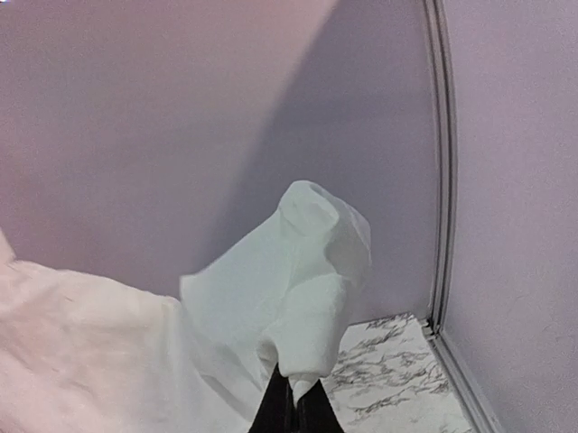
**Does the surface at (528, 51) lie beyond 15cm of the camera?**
Yes.

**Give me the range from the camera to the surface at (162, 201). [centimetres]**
54.8cm.

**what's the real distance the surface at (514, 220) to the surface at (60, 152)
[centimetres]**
81.4cm.

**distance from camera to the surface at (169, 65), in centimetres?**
45.6cm.

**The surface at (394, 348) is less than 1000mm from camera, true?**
Yes.

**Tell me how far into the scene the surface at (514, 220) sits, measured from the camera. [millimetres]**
365mm.

